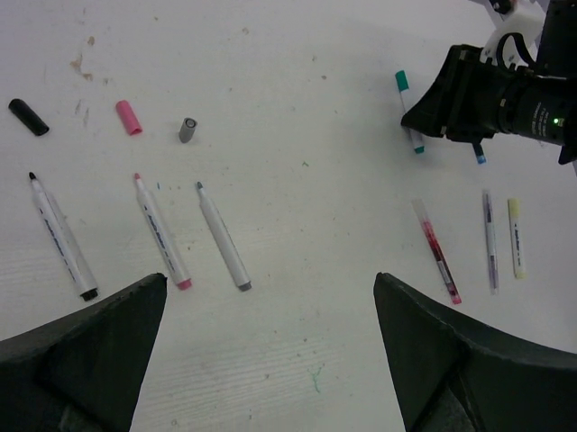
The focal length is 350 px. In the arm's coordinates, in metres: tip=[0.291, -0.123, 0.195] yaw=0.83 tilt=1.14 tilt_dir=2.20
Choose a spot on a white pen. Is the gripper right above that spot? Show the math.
White pen: pixel (211, 213)
Going straight down, the gripper lands at: (198, 294)
Gap right in the image ≈ 0.007 m
Gap up in the image ≈ 0.075 m
Image right, in the arm's axes = (cos(yaw), sin(yaw)) = (cos(0.83), sin(0.83)) = (0.675, 0.738)
Image up, in the arm's axes = (-sin(yaw), cos(yaw)) = (-0.738, 0.675)
Move = gap right × image right + gap up × image up = 0.007 × (0.675, 0.738) + 0.075 × (-0.738, 0.675) = (-0.051, 0.056) m
New position = tip + move = (0.291, -0.123) + (-0.051, 0.056) = (0.240, -0.067) m
Distance to move = √((-0.051)² + 0.056²) = 0.076 m
Lined up (within 0.02 m)? 0.076 ≥ 0.02, so no
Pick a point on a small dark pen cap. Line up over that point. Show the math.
Small dark pen cap: pixel (19, 107)
Going straight down, the gripper lands at: (198, 294)
Gap right in the image ≈ -0.155 m
Gap up in the image ≈ 0.144 m
Image right, in the arm's axes = (cos(yaw), sin(yaw)) = (cos(0.83), sin(0.83)) = (0.675, 0.738)
Image up, in the arm's axes = (-sin(yaw), cos(yaw)) = (-0.738, 0.675)
Move = gap right × image right + gap up × image up = -0.155 × (0.675, 0.738) + 0.144 × (-0.738, 0.675) = (-0.211, -0.017) m
New position = tip + move = (0.291, -0.123) + (-0.211, -0.017) = (0.080, -0.140) m
Distance to move = √((-0.211)² + (-0.017)²) = 0.212 m
Lined up before the move (within 0.02 m)? 0.212 ≥ 0.02, so no
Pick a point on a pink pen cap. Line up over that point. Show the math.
Pink pen cap: pixel (124, 112)
Going straight down, the gripper lands at: (198, 294)
Gap right in the image ≈ -0.079 m
Gap up in the image ≈ 0.160 m
Image right, in the arm's axes = (cos(yaw), sin(yaw)) = (cos(0.83), sin(0.83)) = (0.675, 0.738)
Image up, in the arm's axes = (-sin(yaw), cos(yaw)) = (-0.738, 0.675)
Move = gap right × image right + gap up × image up = -0.079 × (0.675, 0.738) + 0.160 × (-0.738, 0.675) = (-0.171, 0.050) m
New position = tip + move = (0.291, -0.123) + (-0.171, 0.050) = (0.120, -0.073) m
Distance to move = √((-0.171)² + 0.050²) = 0.178 m
Lined up before the move (within 0.02 m)? 0.178 ≥ 0.02, so no
